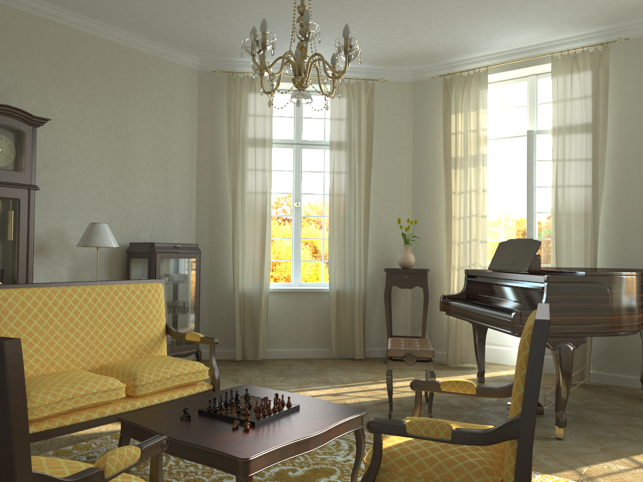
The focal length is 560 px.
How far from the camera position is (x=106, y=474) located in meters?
1.52

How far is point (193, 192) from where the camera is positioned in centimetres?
669

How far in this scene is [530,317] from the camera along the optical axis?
2.16 metres

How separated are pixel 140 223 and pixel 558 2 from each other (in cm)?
471

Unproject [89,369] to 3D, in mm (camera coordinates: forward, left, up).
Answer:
(3542, 1476, -821)

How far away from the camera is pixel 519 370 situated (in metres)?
1.87

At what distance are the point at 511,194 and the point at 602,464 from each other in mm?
3743

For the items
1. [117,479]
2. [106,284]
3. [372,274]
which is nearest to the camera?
[117,479]

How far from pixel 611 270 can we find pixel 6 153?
504 centimetres

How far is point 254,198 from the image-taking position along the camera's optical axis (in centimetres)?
664

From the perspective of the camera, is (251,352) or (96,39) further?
(251,352)

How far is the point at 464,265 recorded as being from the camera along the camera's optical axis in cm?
644

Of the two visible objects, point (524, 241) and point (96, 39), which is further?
point (96, 39)

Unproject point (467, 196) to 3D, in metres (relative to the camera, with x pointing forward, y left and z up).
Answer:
(6.44, -1.69, 0.52)

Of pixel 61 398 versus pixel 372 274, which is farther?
pixel 372 274

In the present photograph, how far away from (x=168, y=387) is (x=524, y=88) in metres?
5.31

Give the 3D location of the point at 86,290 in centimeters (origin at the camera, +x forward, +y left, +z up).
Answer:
(360, 152, -32)

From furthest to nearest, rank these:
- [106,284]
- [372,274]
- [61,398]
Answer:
1. [372,274]
2. [106,284]
3. [61,398]

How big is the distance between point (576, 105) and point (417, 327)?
3.11 m

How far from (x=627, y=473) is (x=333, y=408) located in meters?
1.90

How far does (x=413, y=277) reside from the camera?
21.5 ft

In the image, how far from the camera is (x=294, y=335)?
6.84 m

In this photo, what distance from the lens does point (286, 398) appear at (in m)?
3.04
